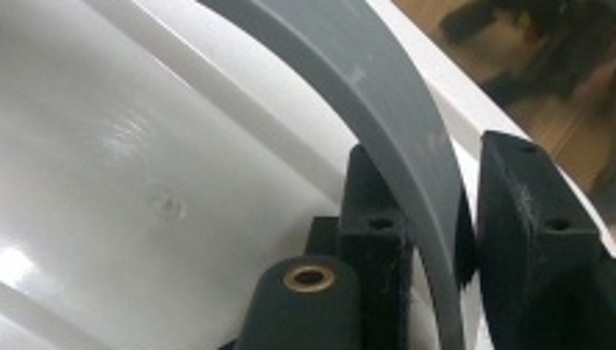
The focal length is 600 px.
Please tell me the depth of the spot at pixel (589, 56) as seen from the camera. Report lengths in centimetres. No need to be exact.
It's roughly 36 centimetres from the lens.
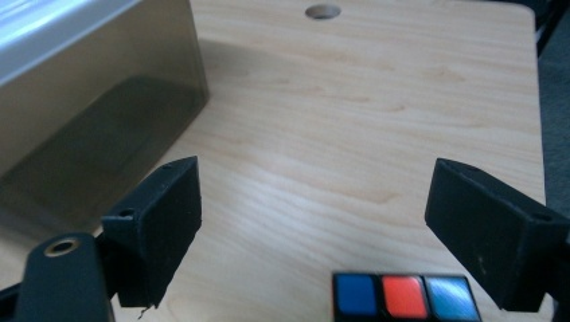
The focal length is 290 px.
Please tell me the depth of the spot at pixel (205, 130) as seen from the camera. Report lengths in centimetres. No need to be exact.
It's roughly 27 centimetres from the lens.
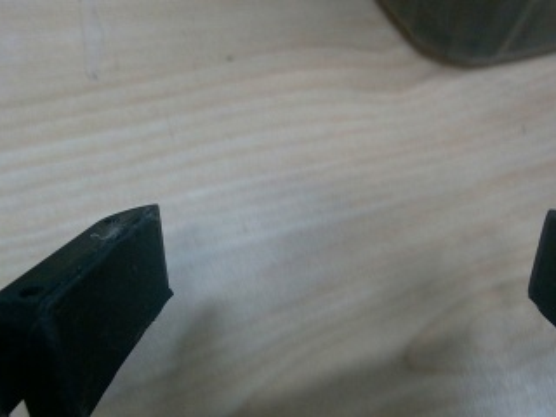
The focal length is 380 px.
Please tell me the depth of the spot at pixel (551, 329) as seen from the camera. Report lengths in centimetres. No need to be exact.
It's roughly 10 centimetres from the lens.
